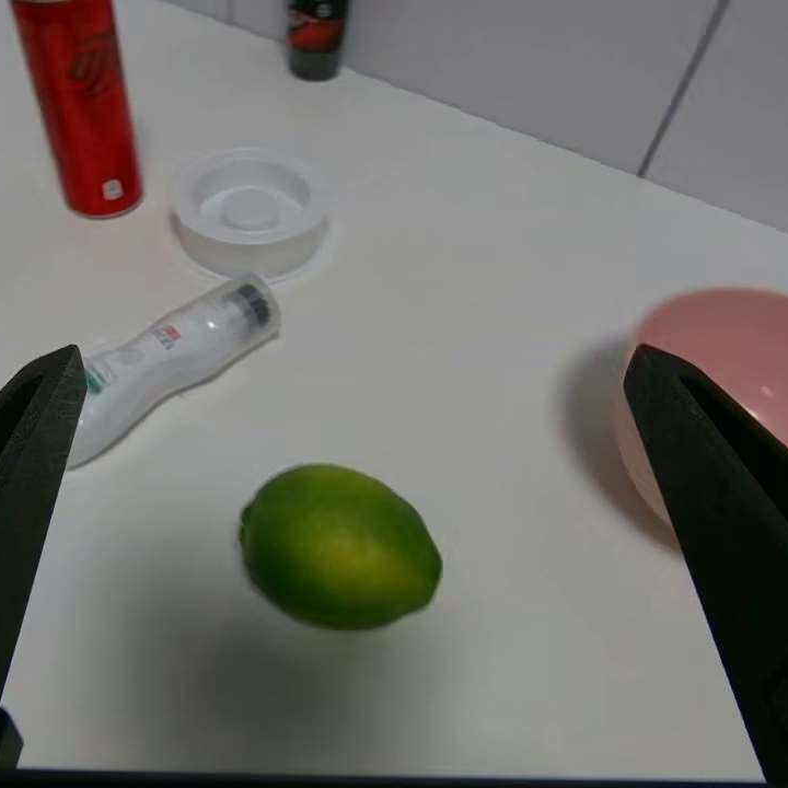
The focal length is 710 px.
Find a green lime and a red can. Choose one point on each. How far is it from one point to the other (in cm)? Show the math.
Green lime: at (342, 556), depth ≈ 27.6 cm
Red can: at (89, 173), depth ≈ 45.6 cm
Difference across the image ≈ 25.5 cm
Depth difference = 45.6 - 27.6 = 18.0 cm
Distance = √(difference across the image² + depth difference²) = √(25.5² + 18.0²) = 31.2 cm
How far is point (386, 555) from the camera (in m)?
0.28
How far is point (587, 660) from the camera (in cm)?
31.2
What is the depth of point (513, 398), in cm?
40.3
